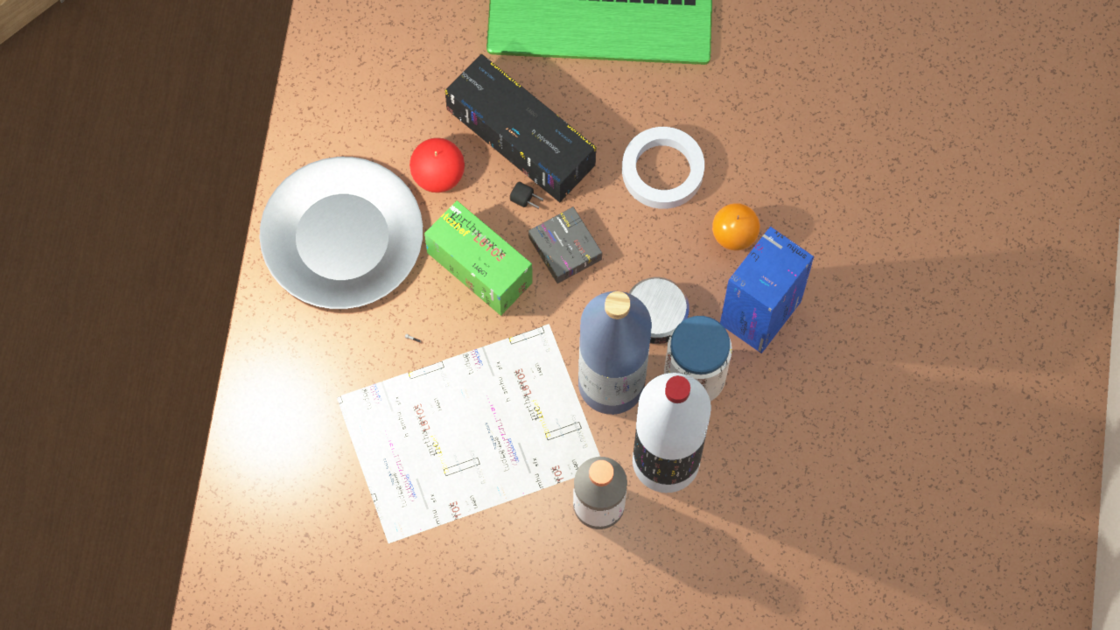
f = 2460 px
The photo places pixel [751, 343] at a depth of three hundred twenty-five centimetres.
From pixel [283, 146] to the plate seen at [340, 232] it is fifteen centimetres.
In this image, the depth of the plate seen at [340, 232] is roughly three hundred thirty-one centimetres.
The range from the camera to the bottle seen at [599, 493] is three hundred six centimetres.
